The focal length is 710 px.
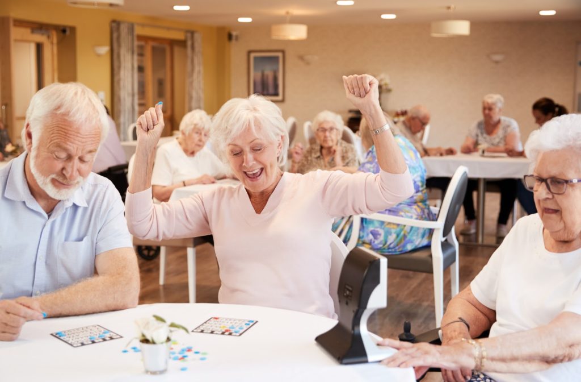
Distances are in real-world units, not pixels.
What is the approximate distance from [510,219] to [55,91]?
6446mm

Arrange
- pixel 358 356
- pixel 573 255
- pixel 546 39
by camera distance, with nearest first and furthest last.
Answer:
pixel 358 356 < pixel 573 255 < pixel 546 39

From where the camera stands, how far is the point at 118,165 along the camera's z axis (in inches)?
228

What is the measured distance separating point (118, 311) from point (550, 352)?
1132 millimetres

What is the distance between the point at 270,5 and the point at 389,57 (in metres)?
3.78

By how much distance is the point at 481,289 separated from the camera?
210 centimetres

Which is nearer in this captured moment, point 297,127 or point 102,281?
point 102,281

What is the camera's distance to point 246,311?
191 centimetres

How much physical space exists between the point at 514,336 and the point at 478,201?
4.74m

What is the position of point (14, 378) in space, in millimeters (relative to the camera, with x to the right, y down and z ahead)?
(-567, 385, 1449)

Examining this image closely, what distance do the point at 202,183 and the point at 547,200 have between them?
10.3ft

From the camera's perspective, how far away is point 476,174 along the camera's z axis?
619 cm

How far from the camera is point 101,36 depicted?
10.7m

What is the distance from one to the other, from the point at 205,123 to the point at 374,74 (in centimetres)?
859

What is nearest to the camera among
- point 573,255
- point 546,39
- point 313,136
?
point 573,255

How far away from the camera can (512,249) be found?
2.03 meters

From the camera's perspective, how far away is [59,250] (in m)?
2.05

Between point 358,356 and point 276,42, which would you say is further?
point 276,42

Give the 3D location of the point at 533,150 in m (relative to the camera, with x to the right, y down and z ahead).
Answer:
(0.67, -0.11, 1.96)

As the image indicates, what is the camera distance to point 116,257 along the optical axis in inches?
81.7

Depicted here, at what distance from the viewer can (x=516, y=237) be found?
80.3 inches

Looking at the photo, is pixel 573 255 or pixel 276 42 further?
pixel 276 42

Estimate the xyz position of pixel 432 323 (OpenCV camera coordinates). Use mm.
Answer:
(834, 777, 4160)
